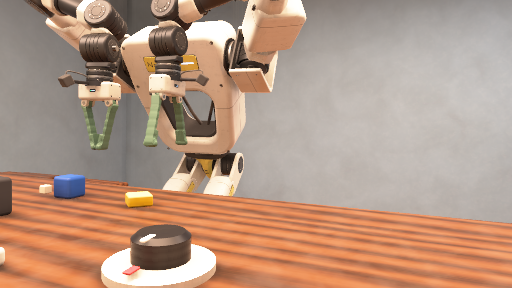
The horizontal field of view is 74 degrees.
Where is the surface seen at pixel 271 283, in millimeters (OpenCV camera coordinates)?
(17, 154, 379)

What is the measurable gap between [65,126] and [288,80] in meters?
2.49

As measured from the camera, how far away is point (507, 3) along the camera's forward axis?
320.0 centimetres

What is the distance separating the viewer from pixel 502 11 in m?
3.21

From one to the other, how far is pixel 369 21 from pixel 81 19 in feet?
10.83

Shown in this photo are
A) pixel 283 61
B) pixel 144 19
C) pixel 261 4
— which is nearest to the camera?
pixel 261 4

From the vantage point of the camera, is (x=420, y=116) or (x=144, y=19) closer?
(x=420, y=116)

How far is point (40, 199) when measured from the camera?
2.485ft

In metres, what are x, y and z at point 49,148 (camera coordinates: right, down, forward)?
(-2.126, 0.046, 3.529)

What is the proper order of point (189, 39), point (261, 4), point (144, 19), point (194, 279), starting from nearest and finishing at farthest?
point (194, 279) → point (261, 4) → point (189, 39) → point (144, 19)

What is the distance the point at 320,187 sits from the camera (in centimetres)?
381.6

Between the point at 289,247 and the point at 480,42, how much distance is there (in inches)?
144.23

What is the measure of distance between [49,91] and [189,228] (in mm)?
3610

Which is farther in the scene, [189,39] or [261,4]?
[189,39]

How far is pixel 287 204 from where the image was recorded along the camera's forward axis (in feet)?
2.54

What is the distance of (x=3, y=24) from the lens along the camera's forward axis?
9.980 ft

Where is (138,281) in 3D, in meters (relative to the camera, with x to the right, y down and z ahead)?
(-0.120, 0.140, 0.350)

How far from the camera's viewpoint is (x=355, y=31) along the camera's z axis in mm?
3638

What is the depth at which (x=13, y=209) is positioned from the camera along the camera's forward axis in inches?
26.20

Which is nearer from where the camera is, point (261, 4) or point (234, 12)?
point (261, 4)

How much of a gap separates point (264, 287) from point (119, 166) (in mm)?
4539

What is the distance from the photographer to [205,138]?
140.3 cm

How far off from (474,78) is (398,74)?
684 millimetres
